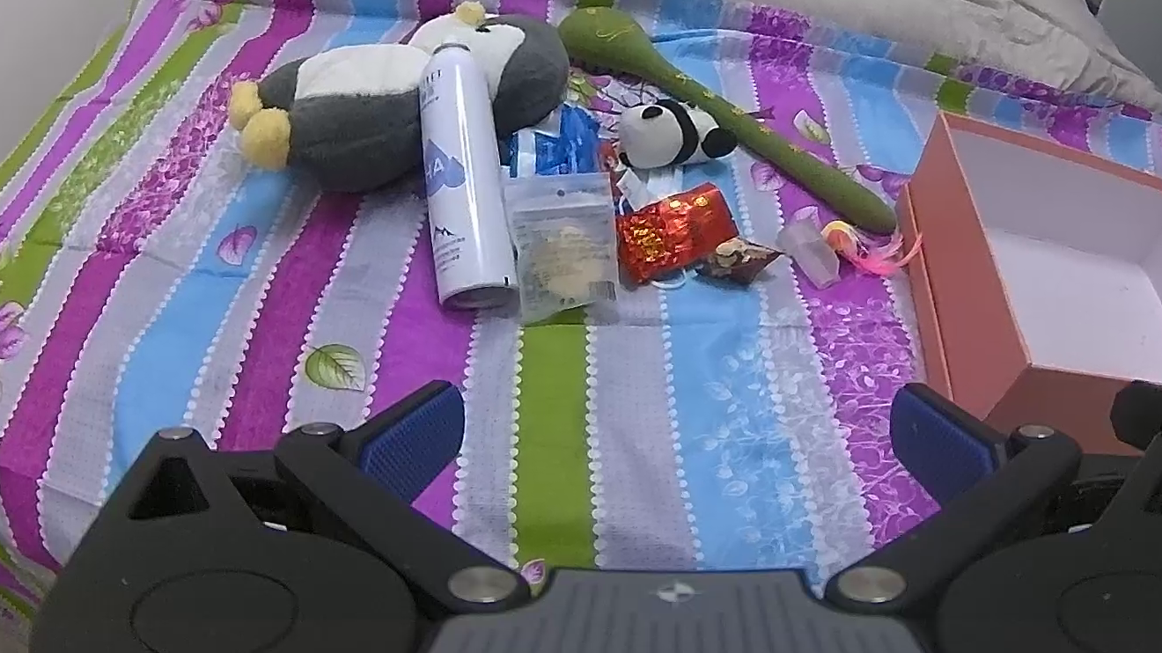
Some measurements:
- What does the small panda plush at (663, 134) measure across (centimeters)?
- 6.0 cm
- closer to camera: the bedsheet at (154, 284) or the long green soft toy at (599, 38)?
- The bedsheet
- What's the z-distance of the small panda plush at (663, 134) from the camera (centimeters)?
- 58.7 cm
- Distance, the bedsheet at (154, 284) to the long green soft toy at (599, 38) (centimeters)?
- 52.5 cm
